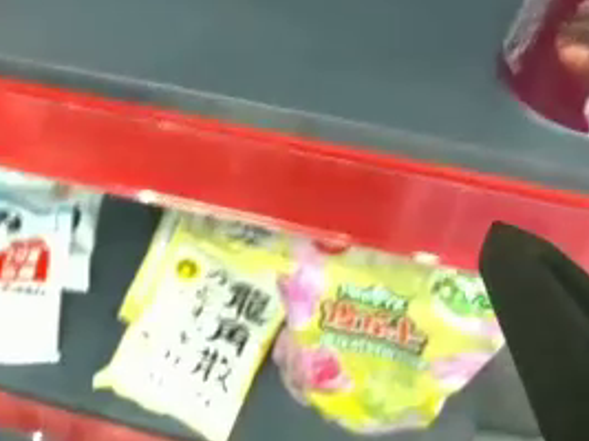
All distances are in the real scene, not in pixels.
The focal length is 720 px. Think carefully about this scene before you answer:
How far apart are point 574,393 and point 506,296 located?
2.3 centimetres

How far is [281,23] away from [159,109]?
68mm

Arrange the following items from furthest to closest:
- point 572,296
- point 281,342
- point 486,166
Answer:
point 281,342
point 486,166
point 572,296

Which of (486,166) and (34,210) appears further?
(34,210)

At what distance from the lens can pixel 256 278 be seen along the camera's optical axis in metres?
0.694

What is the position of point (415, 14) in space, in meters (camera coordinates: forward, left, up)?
(0.329, -0.048, 0.086)

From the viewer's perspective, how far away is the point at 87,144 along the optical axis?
0.293m

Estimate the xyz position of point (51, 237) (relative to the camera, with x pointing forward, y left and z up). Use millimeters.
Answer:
(669, 232, -15)

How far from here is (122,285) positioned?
69.6 cm

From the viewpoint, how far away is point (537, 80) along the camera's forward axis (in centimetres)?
28.8

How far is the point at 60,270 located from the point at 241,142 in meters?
0.433

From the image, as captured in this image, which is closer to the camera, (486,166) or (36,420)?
(486,166)

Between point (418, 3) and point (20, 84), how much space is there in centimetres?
17.2

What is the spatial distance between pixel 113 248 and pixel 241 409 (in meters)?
0.210

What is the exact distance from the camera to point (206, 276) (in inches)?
27.02

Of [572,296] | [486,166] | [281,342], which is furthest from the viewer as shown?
[281,342]

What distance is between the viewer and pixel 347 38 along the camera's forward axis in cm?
31.5

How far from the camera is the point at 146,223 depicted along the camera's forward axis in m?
0.741

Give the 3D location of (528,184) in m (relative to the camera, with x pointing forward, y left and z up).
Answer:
(0.286, -0.082, 0.012)

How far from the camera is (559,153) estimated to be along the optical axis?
28.7 centimetres

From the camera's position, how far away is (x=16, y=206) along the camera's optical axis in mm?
679

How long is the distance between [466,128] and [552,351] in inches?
7.43

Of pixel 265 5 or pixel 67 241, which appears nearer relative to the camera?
pixel 265 5
